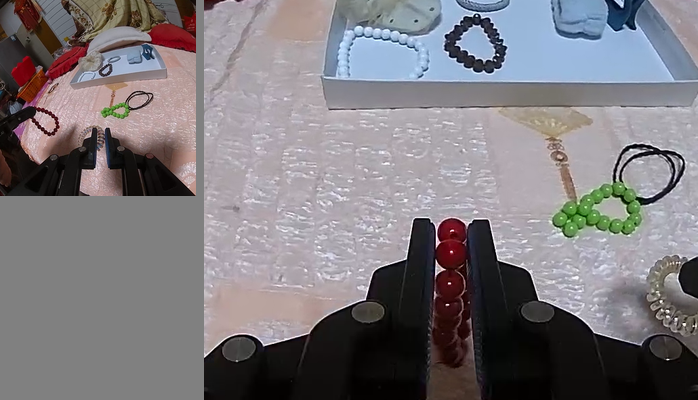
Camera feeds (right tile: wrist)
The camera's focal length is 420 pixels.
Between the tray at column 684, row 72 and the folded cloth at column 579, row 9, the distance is 12.3 cm.
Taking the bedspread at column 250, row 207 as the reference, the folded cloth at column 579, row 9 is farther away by 10.2 cm.
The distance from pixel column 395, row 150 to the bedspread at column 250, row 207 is 11.1 cm.
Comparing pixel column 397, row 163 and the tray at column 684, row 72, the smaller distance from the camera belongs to pixel column 397, row 163.
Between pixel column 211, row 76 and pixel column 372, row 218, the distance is 21.9 cm.
